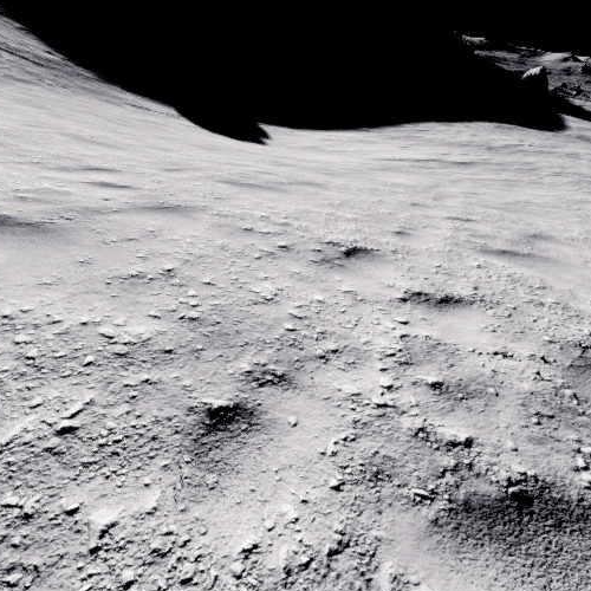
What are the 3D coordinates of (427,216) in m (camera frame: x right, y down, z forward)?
(2.27, -1.39, 6.72)

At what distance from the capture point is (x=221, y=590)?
4.04 ft

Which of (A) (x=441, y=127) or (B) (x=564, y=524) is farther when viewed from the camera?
(A) (x=441, y=127)

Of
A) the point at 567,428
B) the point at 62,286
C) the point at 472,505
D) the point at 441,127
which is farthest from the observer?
the point at 441,127

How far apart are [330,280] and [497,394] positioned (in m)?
1.53

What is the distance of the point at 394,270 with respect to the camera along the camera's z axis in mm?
3962

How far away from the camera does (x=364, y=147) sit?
2196 cm

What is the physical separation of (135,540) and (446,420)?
1.59 meters

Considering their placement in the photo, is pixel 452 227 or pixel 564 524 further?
pixel 452 227

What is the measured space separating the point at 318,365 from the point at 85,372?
4.21 ft

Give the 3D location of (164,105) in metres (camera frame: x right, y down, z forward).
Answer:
(-8.12, -11.78, 22.29)

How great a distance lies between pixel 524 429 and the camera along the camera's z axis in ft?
7.15

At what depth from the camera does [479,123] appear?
3668 centimetres

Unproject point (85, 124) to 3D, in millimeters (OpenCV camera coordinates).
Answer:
(-6129, -4992, 10353)

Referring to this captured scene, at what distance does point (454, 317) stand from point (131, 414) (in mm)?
2584

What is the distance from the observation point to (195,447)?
5.42 ft

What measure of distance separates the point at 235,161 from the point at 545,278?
7.47 m

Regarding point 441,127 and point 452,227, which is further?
point 441,127

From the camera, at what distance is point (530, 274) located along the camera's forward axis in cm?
455

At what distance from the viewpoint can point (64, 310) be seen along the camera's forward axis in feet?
7.27

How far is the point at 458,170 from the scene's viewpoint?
16.3 m

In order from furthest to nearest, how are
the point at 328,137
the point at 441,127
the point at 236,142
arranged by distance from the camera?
the point at 441,127 > the point at 328,137 > the point at 236,142

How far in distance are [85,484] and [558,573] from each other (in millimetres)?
1776
